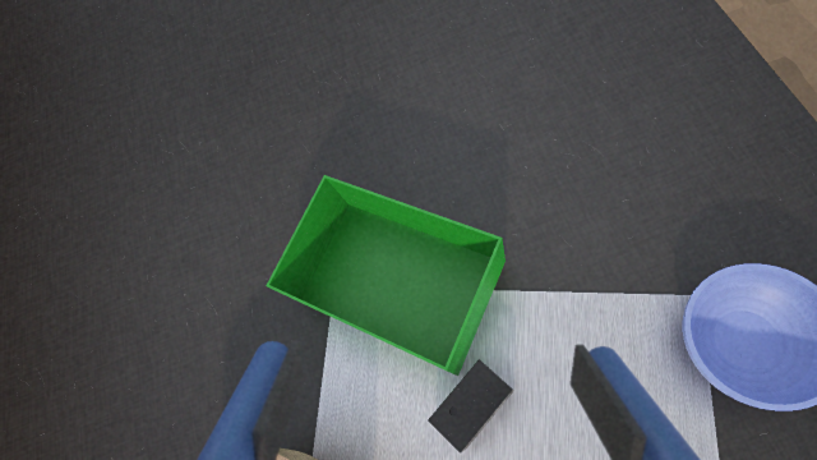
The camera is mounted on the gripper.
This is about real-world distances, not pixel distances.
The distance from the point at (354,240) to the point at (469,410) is 20.7 centimeters.
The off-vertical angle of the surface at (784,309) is 54°.
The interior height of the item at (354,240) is 6.8 centimeters.
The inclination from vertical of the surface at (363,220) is 90°.
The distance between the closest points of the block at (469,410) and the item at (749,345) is 13.8 centimeters.
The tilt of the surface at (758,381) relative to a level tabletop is 32°.
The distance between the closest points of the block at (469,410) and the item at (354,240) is 0.9 centimeters.
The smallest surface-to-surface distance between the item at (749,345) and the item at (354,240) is 15.0 centimeters.
